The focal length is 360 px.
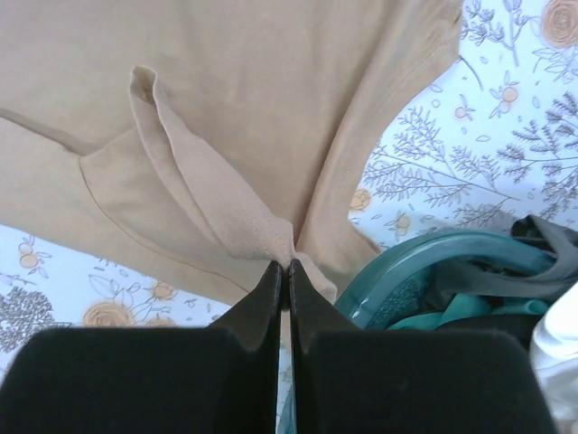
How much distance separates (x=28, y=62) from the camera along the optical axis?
24.1 cm

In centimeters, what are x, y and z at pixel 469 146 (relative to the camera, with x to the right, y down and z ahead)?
(14.6, -6.0, 28.6)

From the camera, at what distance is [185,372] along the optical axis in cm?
3.1

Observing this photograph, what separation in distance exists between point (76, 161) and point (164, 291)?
0.12 m

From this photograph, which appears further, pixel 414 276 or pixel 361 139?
pixel 414 276

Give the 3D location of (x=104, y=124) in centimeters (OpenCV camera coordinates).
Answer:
(-13.4, -7.0, 25.4)

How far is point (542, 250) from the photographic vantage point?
0.23m

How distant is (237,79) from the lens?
0.26 meters

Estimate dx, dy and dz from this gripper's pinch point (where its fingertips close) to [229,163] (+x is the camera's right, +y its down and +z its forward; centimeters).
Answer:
(-4.4, -6.3, 12.1)

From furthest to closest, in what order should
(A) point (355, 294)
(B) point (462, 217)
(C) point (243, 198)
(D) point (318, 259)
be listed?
(B) point (462, 217) > (D) point (318, 259) > (A) point (355, 294) > (C) point (243, 198)

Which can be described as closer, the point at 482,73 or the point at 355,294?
the point at 355,294

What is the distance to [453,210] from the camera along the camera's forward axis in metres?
0.30

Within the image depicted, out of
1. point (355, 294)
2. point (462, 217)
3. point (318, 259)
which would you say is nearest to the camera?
point (355, 294)

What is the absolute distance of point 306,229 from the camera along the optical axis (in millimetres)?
274

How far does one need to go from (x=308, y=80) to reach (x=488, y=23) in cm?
14.4

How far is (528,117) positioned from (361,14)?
0.522ft

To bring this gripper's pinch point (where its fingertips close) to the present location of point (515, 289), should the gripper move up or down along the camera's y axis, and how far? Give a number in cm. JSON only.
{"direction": "down", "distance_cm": 2.5}

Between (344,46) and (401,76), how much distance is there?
4.9cm

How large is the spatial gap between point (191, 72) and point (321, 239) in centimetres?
15.5

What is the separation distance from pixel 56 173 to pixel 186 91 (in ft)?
0.36

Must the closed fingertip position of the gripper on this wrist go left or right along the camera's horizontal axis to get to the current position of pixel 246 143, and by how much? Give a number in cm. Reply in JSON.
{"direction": "left", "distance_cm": 3.1}

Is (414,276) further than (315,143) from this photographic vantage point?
Yes

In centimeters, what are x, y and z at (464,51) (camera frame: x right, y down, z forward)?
(13.4, -12.9, 26.9)

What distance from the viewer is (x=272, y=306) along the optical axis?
0.09m

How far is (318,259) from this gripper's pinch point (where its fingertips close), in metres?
0.13

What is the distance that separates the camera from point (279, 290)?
10.5 centimetres

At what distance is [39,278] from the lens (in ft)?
0.90
